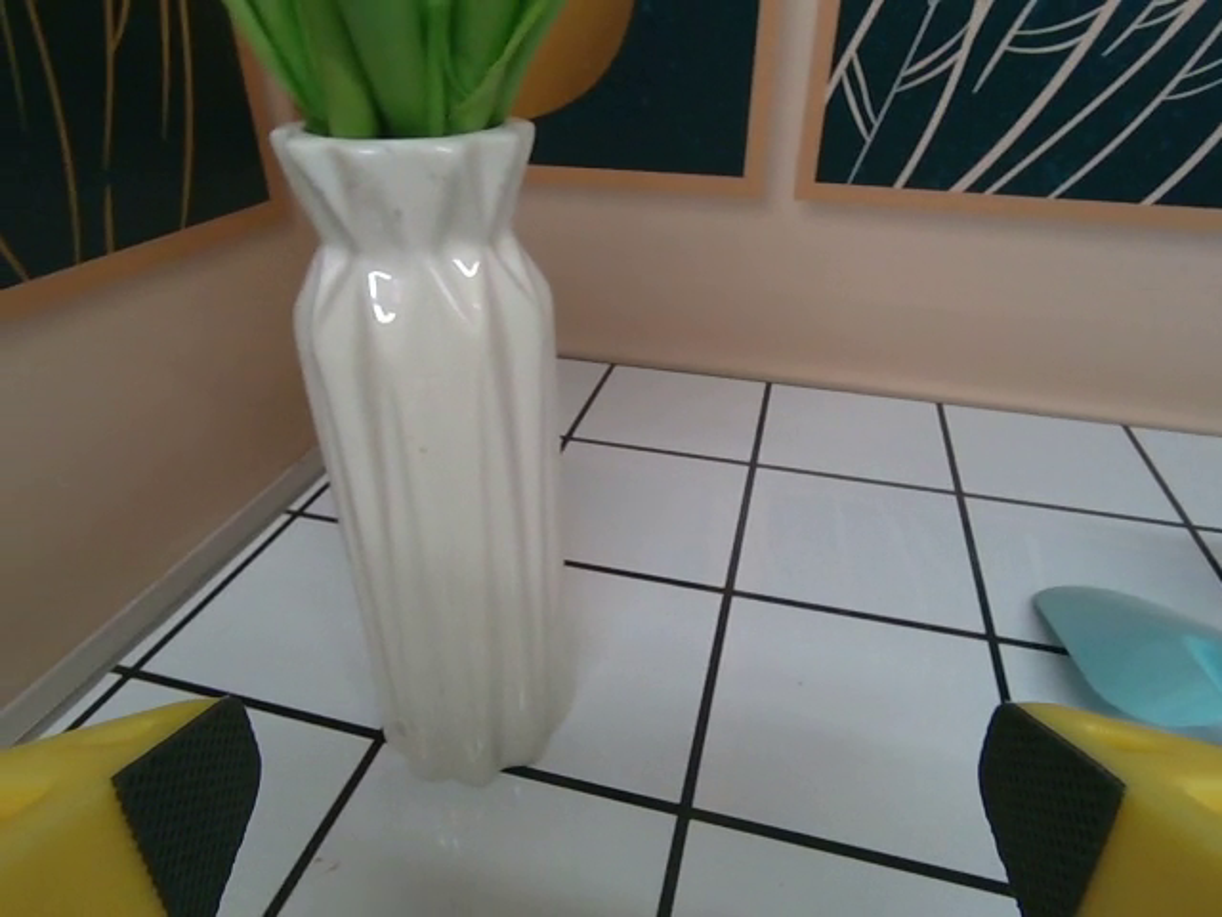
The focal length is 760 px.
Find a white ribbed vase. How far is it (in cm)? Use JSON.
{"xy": [426, 339], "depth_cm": 15.5}
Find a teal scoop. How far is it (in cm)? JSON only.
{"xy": [1152, 660], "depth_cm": 24.1}
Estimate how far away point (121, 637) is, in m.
0.355
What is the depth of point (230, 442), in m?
0.404
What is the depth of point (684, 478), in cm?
37.5
